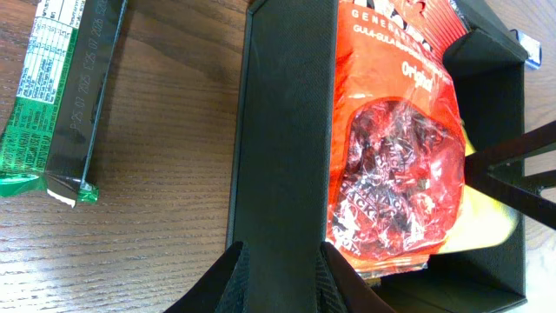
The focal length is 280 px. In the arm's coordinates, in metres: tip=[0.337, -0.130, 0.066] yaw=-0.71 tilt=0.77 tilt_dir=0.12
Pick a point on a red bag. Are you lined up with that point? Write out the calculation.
Red bag: pixel (398, 152)
Where the gripper would land if lowered straight down: (203, 224)
Offset right in the picture: about 0.064 m
Offset up in the picture: about 0.039 m
Picture right, in the arm's axes = (cos(yaw), sin(yaw)) = (cos(-0.71), sin(-0.71)) = (0.758, -0.652)
Picture up, in the arm's axes = (-sin(yaw), cos(yaw)) = (0.652, 0.758)
Move = offset right * picture right + offset up * picture up = 0.064 * (0.758, -0.652) + 0.039 * (0.652, 0.758) = (0.074, -0.012) m
New position = tip + move = (0.337, -0.130) + (0.074, -0.012) = (0.411, -0.142) m
Distance to move = sqrt(0.074^2 + (-0.012)^2) = 0.075 m
Lined up (within 0.02 m)? 0.075 >= 0.02, so no
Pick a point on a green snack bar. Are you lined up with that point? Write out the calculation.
Green snack bar: pixel (47, 140)
Where the gripper would land if lowered straight down: (203, 224)
Offset right in the picture: about -0.070 m
Offset up in the picture: about 0.041 m
Picture right, in the arm's axes = (cos(yaw), sin(yaw)) = (cos(-0.71), sin(-0.71)) = (0.758, -0.652)
Picture up, in the arm's axes = (-sin(yaw), cos(yaw)) = (0.652, 0.758)
Move = offset right * picture right + offset up * picture up = -0.070 * (0.758, -0.652) + 0.041 * (0.652, 0.758) = (-0.026, 0.077) m
New position = tip + move = (0.337, -0.130) + (-0.026, 0.077) = (0.311, -0.053) m
Distance to move = sqrt((-0.026)^2 + 0.077^2) = 0.081 m
Lined up (within 0.02 m)? 0.081 >= 0.02, so no
